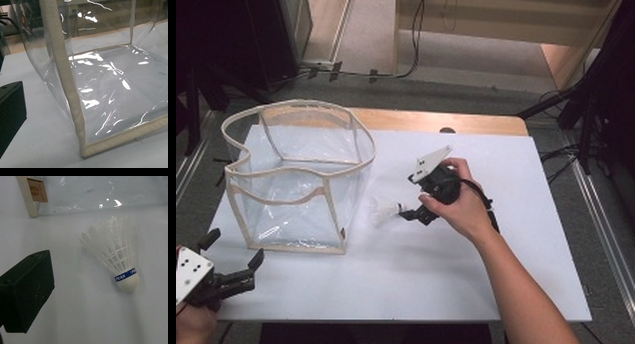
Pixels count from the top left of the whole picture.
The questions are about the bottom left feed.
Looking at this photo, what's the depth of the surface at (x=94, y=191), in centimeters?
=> 23.7
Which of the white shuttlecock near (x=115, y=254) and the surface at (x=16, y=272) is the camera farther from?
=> white shuttlecock near (x=115, y=254)
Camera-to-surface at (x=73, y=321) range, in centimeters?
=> 17.3
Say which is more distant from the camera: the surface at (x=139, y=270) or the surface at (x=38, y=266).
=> surface at (x=139, y=270)
